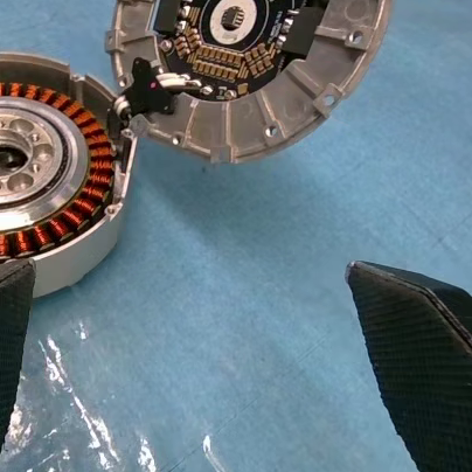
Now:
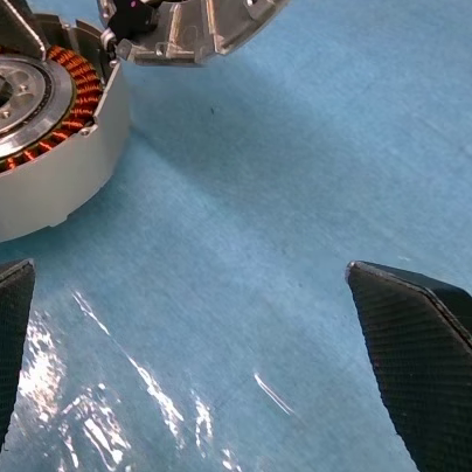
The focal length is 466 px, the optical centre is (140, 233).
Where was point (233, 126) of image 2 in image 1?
[221, 188]
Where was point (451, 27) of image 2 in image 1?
[446, 115]
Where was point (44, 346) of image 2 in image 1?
hidden
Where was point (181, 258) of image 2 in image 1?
[151, 317]
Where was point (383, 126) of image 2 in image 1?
[368, 207]
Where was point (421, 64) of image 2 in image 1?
[412, 149]
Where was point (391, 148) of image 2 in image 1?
[372, 230]
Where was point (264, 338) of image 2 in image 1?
[220, 409]
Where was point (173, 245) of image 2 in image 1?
[145, 303]
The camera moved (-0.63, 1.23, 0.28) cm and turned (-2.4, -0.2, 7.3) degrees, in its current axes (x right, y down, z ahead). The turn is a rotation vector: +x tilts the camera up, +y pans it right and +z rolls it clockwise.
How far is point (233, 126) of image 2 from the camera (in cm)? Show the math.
In image 1: (221, 188)
Lens distortion: small
With the camera's turn undone = (221, 188) rotated by (2.4, 0.2, -7.3) degrees = (215, 158)
Parallax in y = 158 − 126 = 32 px
Pixels from centre = 158 − 233 = -75 px
Depth = (focal length × move down − pixels from centre × move ahead) / parallax = (466 × 1.23 − (-75) × 0.28) / 32 = (573.18 − (-21)) / 32 = 594.18 / 32 = 18.6 cm
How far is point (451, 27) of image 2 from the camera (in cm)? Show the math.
In image 1: (446, 115)
Lens distortion: too large to triangulate
Depth ≈ 21.3 cm
